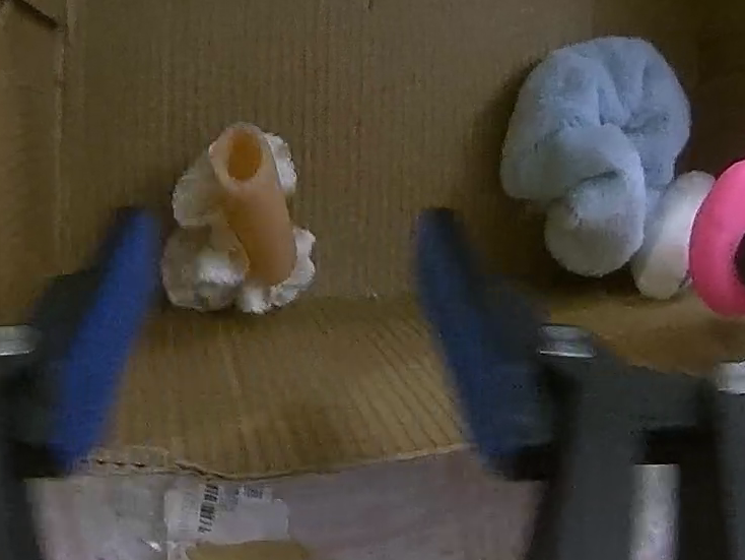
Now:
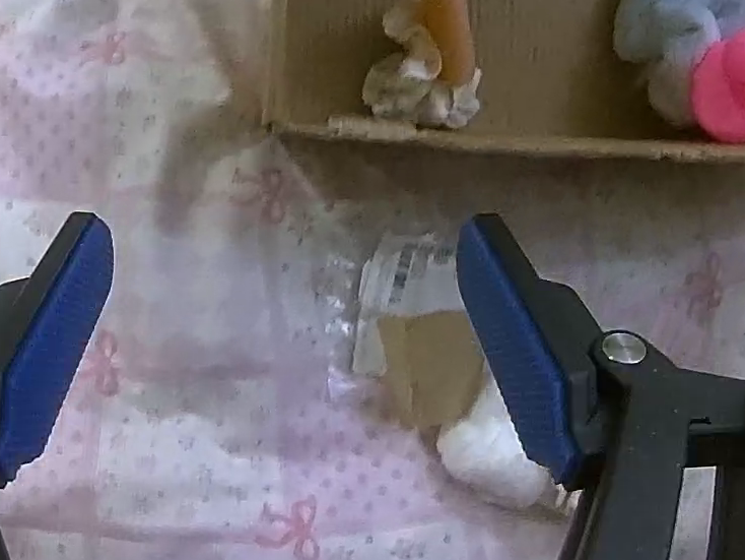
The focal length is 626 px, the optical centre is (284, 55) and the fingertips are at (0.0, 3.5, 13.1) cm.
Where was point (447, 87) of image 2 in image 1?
[261, 284]
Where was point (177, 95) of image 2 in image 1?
out of view
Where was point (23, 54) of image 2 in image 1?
out of view
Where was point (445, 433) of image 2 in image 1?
out of view
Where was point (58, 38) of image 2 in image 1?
out of view
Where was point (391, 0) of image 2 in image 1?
[194, 145]
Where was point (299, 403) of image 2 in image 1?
out of view
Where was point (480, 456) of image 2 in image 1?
out of view
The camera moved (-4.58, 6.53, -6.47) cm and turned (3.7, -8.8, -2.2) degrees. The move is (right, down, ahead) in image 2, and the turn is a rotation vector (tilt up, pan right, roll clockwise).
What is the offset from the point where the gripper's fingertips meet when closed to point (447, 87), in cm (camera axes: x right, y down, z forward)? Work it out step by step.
Same point in image 1: (261, 284)
Lens distortion: small
Corrected for the turn = (261, 284) rotated by (-3.7, 8.8, 2.2) degrees = (348, 333)
Parallax in y = 333 - 87 = 246 px
Pixels from centre = 333 - 55 = 278 px
Depth = (focal length · move down - pixels from centre · move ahead) / parallax = (626 · 6.53 - 278 · (-6.47)) / 246 = (4087.78 - (-1798.66)) / 246 = 5886.44 / 246 = 23.9 cm
Right of the camera = (x - centre x) · depth / focal length = (447 - 284) · 23.9 / 626 = 6.2 cm
Down from the camera = (y - centre y) · depth / focal length = (87 - 55) · 23.9 / 626 = 1.2 cm
From the fingertips = (right, down, depth) - fingertips = (6.2, 1.2, 23.9) - (0.0, 3.5, 13.1) = (6.2, -2.3, 10.8) cm
Is that point where the fingertips would close? no
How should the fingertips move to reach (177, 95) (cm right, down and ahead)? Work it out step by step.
Same point in image 1: out of view, so can't triangulate
Estimated depth ≈ 23.9 cm
Right of the camera = (x - centre x) · depth / focal length = (177 - 284) · 23.9 / 626 = -4.1 cm
Down from the camera = (y - centre y) · depth / focal length = (95 - 55) · 23.9 / 626 = 1.5 cm
From the fingertips = (right, down, depth) - fingertips = (-4.1, 1.5, 23.9) - (0.0, 3.5, 13.1) = (-4.1, -2.0, 10.8) cm
Is that point where the fingertips would close? no
